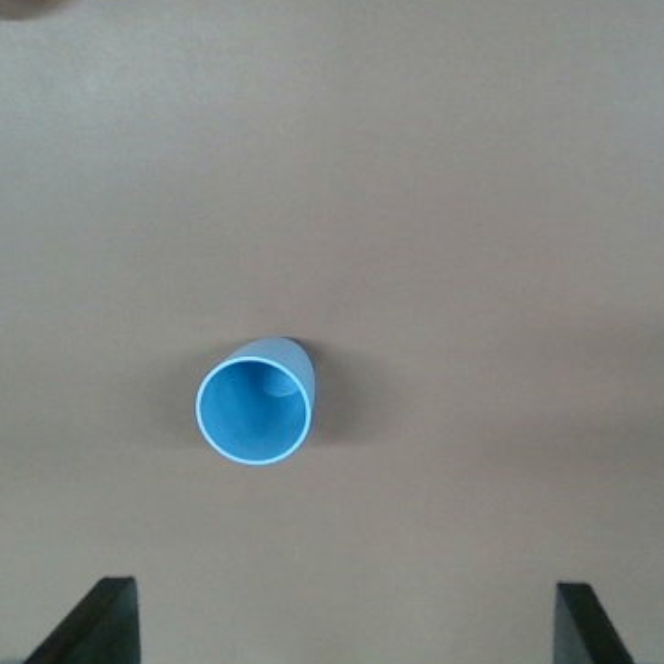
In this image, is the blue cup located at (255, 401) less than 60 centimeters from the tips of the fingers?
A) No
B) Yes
B

